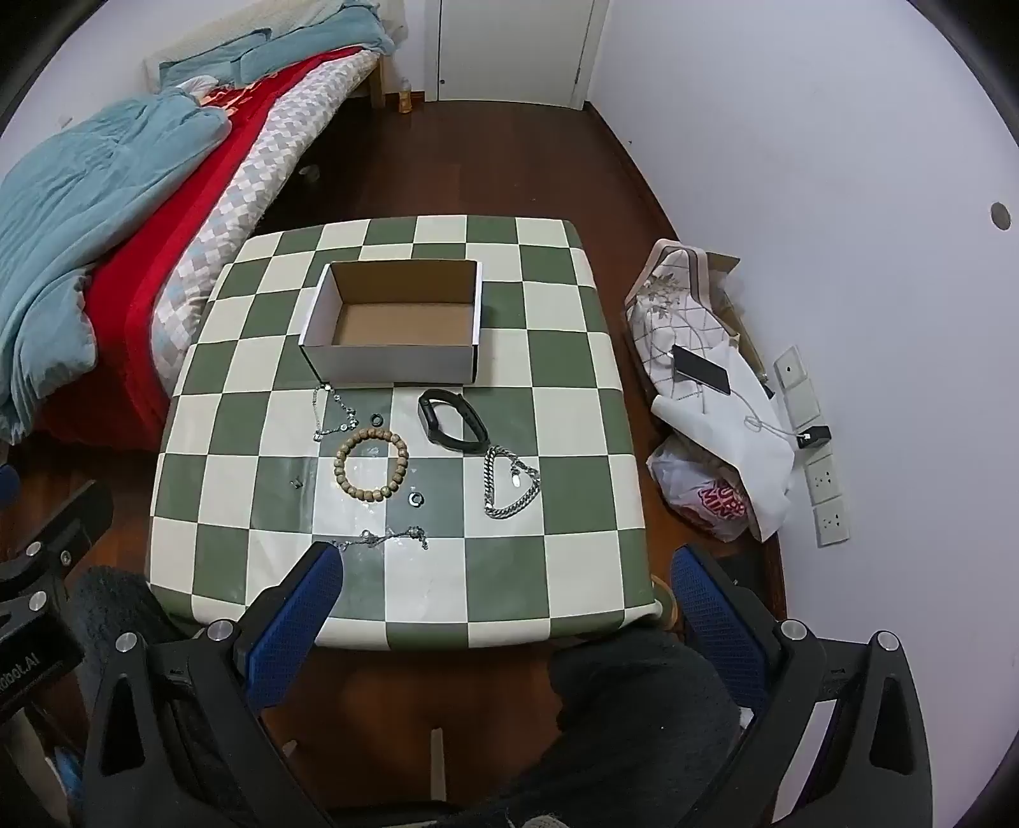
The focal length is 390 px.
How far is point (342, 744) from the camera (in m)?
0.580
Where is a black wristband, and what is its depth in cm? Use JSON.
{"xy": [472, 446], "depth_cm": 38.8}
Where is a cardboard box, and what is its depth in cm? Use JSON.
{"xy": [405, 320], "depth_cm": 45.1}
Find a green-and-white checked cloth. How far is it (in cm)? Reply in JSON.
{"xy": [564, 567], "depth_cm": 36.1}
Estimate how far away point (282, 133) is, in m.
0.658
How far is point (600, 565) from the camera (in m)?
0.365
